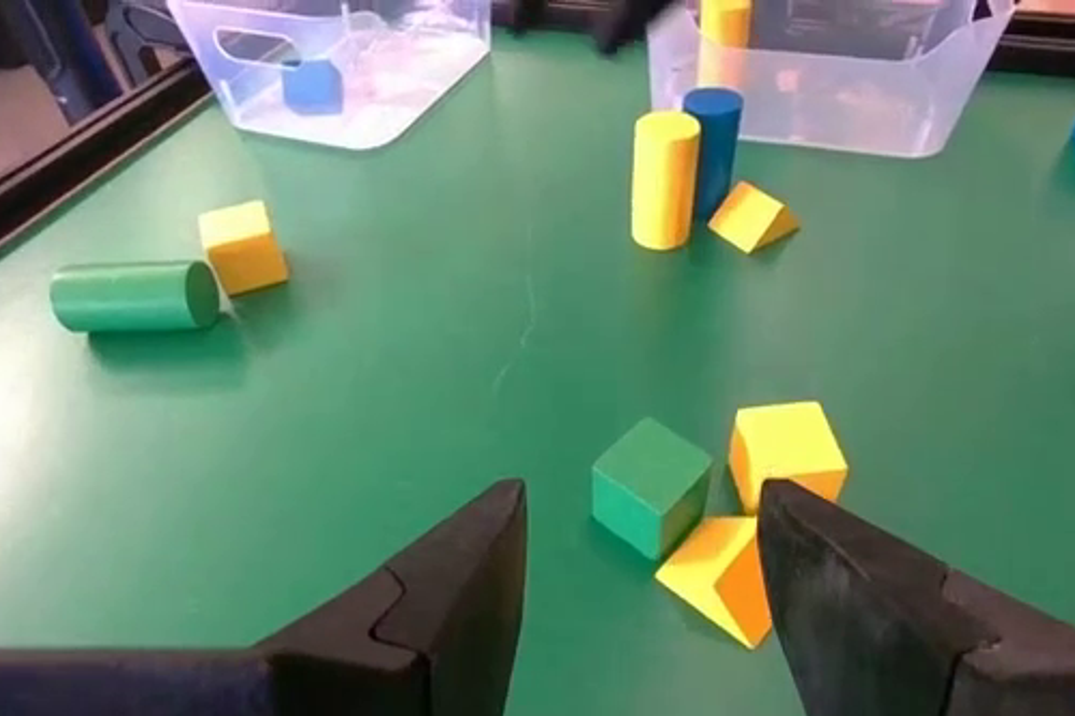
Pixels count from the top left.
If this were one lens of a stereo pair, which would show the larger disparity between left and right images: the blue cylinder at (712, 130) or the yellow wedge?
[1] the blue cylinder [2] the yellow wedge
[2] the yellow wedge
If someone denied that the yellow wedge is nearer the camera than the blue cylinder at (712, 130), would they be right or wrong?
[1] wrong [2] right
[1] wrong
Could the gripper sweep through the whole left half of the photo and hit the yellow wedge?
[1] yes [2] no
[2] no
Consider two claims. First: the yellow cylinder at (663, 177) is farther from the lens than the green cube at (650, 484). Second: the green cube at (650, 484) is farther from the lens than the yellow cylinder at (663, 177). Which one is wrong, the first claim or the second claim?
[1] the second claim [2] the first claim
[1] the second claim
